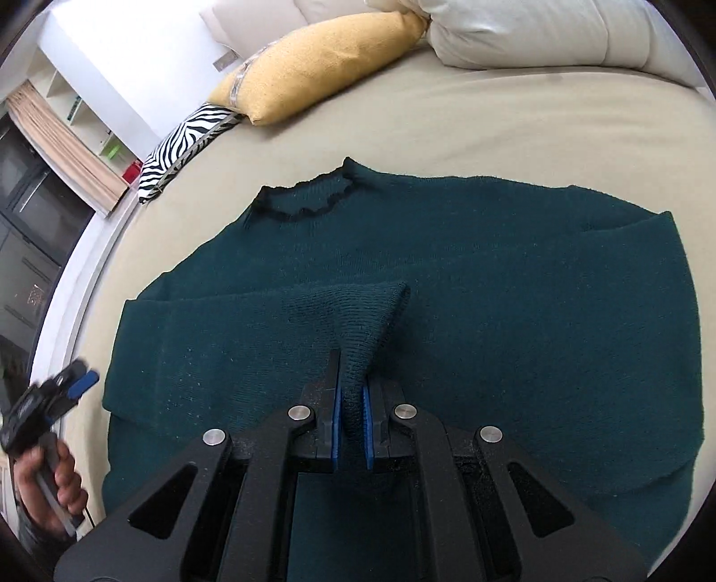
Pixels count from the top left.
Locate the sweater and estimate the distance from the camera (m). (492, 278), 0.119 m
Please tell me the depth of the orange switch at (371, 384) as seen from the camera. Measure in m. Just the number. no orange switch in view
